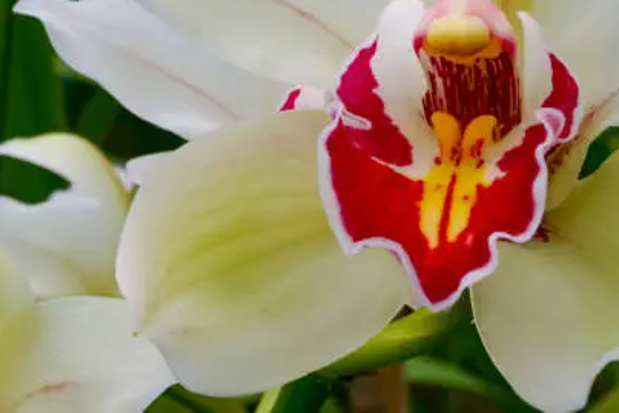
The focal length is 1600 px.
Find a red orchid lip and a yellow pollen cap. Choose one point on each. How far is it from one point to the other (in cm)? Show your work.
Red orchid lip: at (460, 142), depth ≈ 18.8 cm
Yellow pollen cap: at (458, 34), depth ≈ 18.1 cm
Offset across the image ≈ 1.2 cm
Depth offset = 18.8 - 18.1 = 0.7 cm
Distance = √(offset across the image² + depth offset²) = √(1.2² + 0.7²) = 1.4 cm
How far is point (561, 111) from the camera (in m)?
0.182
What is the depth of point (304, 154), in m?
0.186
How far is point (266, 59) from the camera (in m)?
0.191
